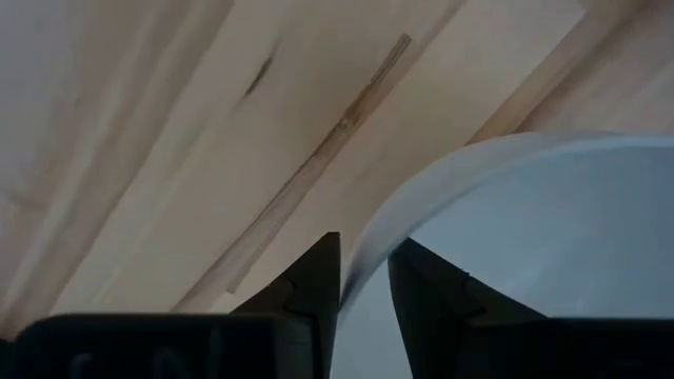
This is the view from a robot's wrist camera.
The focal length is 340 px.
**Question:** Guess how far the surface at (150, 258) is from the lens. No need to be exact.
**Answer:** 0.17 m.

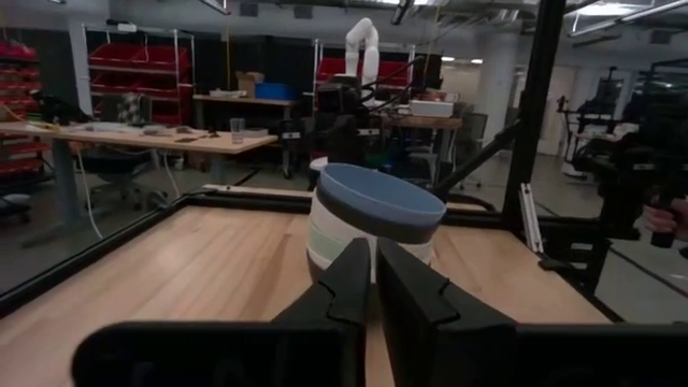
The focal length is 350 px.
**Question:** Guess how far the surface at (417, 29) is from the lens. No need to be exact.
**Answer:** 4.82 m.

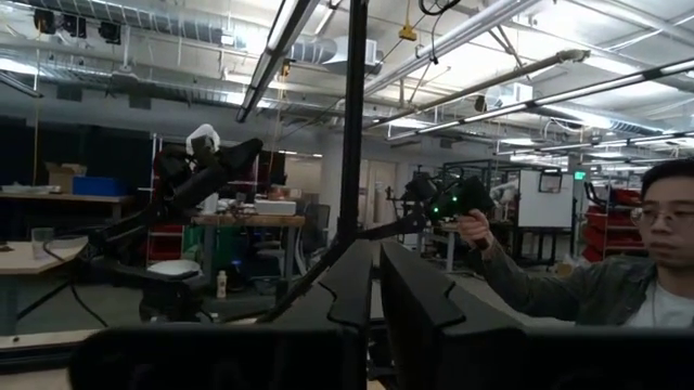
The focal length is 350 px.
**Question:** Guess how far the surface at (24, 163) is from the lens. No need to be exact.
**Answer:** 3.91 m.

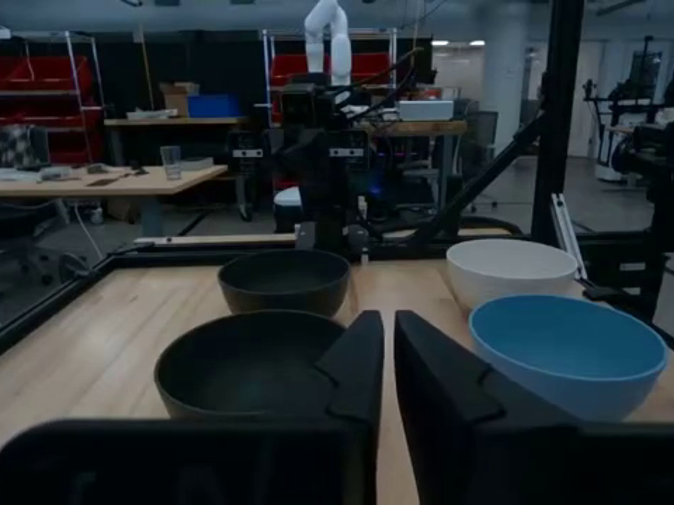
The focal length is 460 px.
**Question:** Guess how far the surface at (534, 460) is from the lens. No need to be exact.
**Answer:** 0.04 m.

